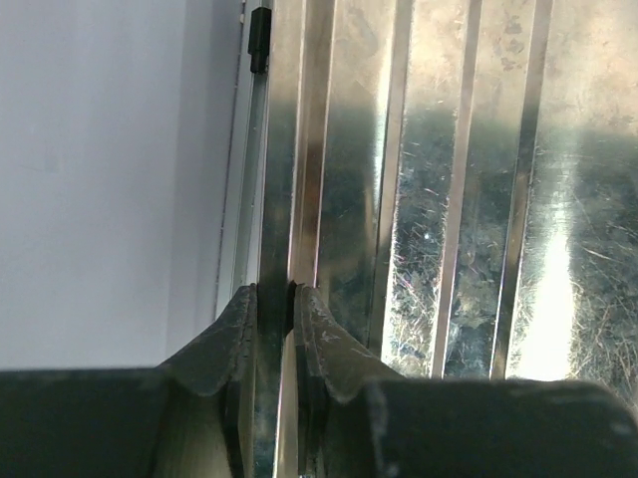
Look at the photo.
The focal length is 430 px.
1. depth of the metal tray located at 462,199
The metal tray located at 462,199 sits about 172 millimeters away.
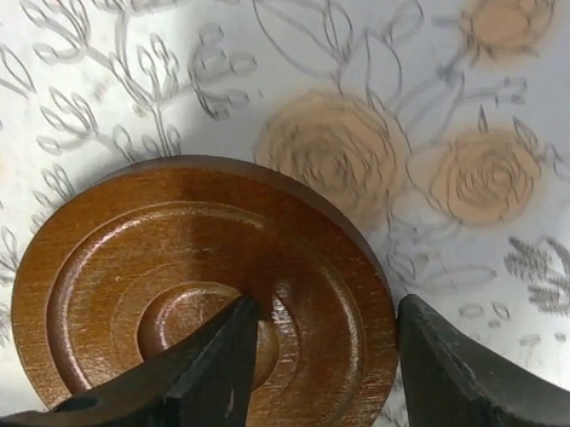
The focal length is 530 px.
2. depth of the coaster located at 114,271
The coaster located at 114,271 sits about 147 millimeters away.
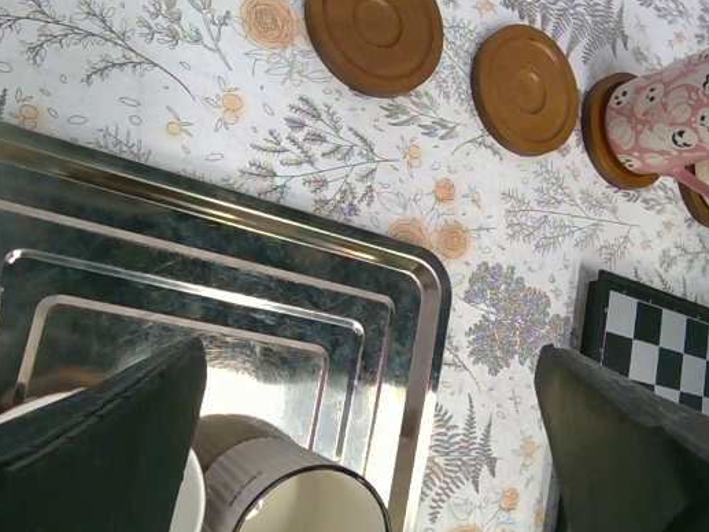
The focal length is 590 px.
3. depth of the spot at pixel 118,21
The spot at pixel 118,21 sits about 364 millimeters away.
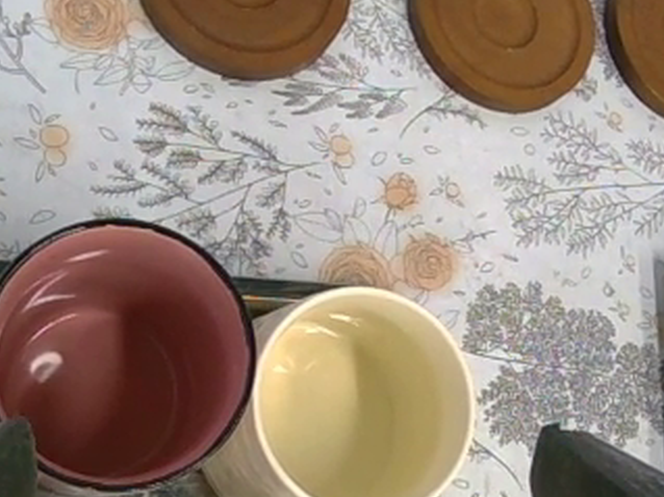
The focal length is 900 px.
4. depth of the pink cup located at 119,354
The pink cup located at 119,354 sits about 387 millimeters away.
